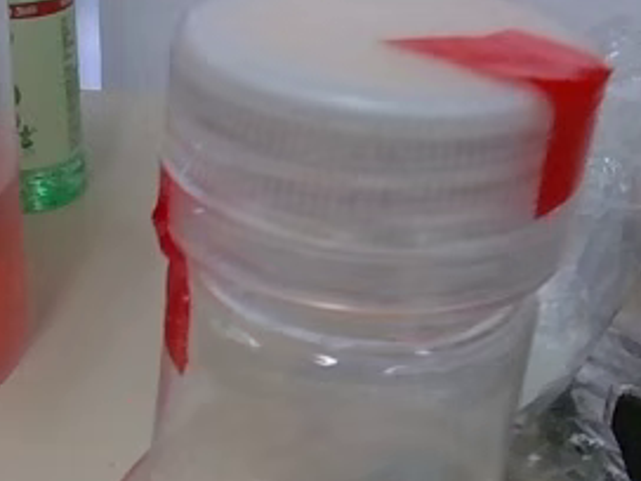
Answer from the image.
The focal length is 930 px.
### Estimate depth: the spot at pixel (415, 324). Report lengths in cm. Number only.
8.0

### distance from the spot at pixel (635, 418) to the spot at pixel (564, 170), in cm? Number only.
3.8

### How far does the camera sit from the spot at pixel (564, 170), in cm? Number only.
7.6

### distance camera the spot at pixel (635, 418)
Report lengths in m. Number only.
0.102

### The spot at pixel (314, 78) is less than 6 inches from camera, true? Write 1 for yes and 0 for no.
1

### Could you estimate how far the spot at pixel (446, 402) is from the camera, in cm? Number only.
9.1

